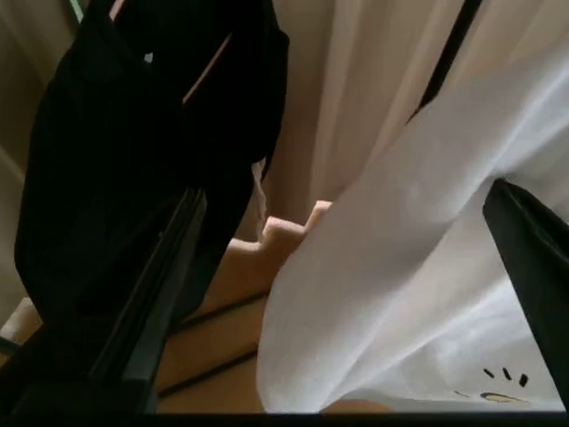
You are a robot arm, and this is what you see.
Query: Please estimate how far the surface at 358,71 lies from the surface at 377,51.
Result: roughly 5.7 centimeters
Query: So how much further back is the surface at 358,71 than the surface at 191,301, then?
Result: roughly 26.7 centimeters
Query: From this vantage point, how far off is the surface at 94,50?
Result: roughly 24.9 centimeters
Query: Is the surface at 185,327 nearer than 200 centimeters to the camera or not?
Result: yes
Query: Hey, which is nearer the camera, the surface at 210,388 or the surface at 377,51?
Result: the surface at 377,51
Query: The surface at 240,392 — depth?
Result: roughly 115.5 centimeters
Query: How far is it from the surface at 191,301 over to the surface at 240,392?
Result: roughly 73.4 centimeters
